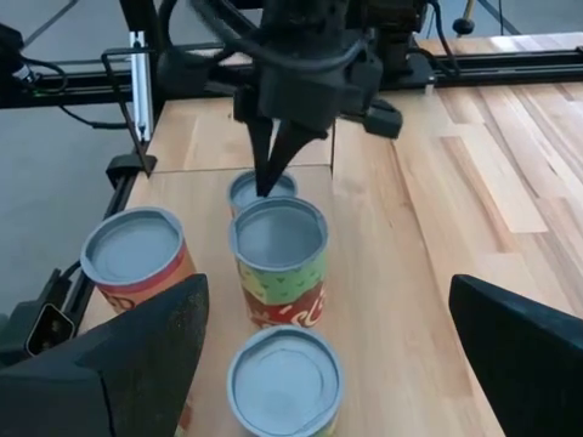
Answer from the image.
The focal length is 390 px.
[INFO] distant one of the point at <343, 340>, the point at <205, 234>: the point at <205, 234>
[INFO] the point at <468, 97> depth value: 23.6 inches
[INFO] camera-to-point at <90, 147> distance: 77.3 inches
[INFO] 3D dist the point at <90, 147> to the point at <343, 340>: 77.9 inches
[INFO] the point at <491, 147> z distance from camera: 20.3 inches
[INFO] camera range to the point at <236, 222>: 10.4 inches
